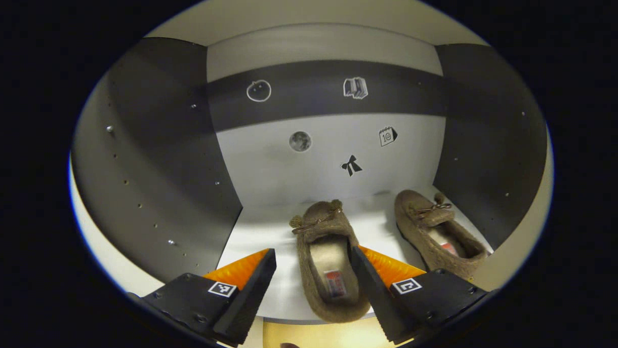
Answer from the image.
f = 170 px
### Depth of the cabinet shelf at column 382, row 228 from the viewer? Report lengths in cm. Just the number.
26.4

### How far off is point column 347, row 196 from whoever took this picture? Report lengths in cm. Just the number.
36.1

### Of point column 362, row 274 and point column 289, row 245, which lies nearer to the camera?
point column 362, row 274

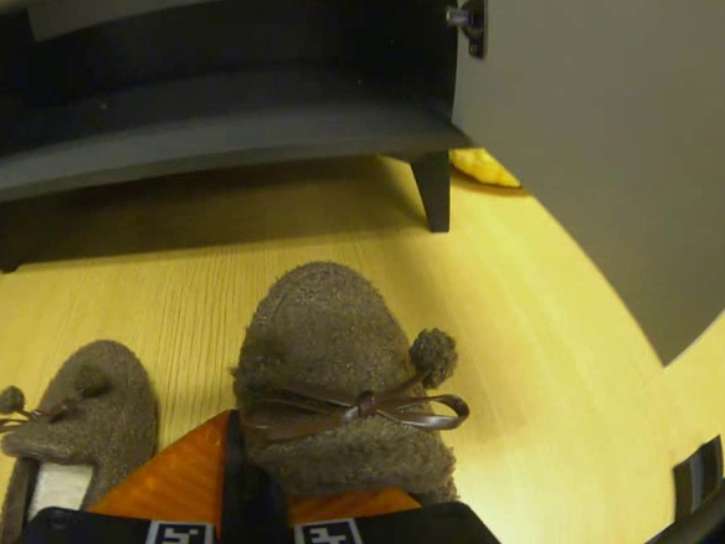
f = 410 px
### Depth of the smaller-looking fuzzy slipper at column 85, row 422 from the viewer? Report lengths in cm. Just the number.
16.0

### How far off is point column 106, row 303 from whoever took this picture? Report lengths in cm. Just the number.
29.3

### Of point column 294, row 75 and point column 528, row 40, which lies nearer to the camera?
point column 528, row 40

